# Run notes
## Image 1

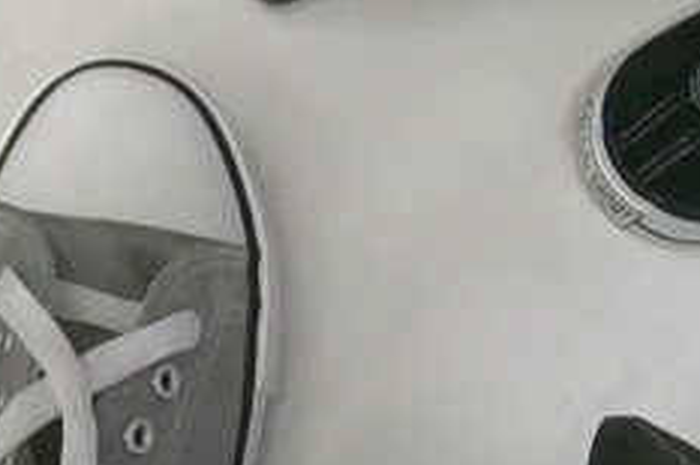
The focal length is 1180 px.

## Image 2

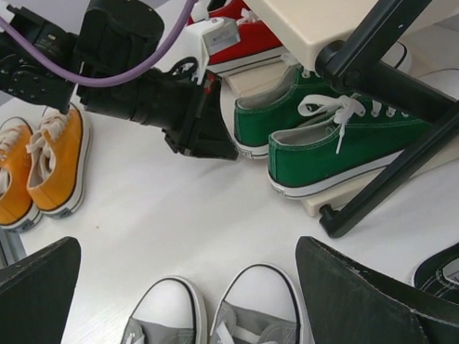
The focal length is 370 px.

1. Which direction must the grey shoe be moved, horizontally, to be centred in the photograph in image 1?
right
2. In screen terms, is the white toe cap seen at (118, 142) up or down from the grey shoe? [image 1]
up
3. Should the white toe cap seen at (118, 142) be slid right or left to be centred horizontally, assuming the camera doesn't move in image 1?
right
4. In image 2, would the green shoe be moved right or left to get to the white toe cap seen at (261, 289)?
left
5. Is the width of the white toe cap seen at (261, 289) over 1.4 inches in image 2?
Yes
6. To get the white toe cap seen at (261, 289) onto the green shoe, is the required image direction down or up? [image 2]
up
